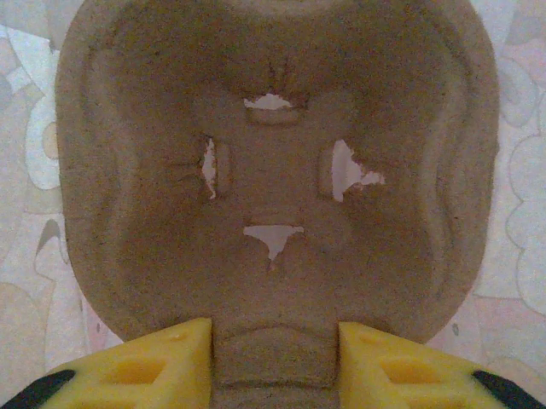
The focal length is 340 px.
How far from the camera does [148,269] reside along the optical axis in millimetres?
92

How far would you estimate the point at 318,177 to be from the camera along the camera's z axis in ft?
0.407

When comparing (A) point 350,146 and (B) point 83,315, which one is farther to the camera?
(B) point 83,315

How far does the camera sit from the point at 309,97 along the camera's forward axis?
0.388 ft

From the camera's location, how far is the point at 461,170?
3.27 inches

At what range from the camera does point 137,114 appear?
9.1cm

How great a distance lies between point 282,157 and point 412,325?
0.227 feet

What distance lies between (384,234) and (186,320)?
0.062 metres

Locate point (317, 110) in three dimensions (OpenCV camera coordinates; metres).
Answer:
(0.016, -0.034, 0.119)

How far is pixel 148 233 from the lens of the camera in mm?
94

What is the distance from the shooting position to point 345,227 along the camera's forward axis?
0.117 metres

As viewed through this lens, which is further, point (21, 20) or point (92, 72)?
point (21, 20)

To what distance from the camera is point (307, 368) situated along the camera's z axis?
0.265ft

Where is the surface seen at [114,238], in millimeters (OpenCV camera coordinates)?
(-40, 8, 85)

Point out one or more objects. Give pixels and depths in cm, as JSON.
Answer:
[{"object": "pulp carrier", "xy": [273, 170], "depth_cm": 12.4}]

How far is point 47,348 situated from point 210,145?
127mm

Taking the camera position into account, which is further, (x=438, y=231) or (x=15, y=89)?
(x=15, y=89)
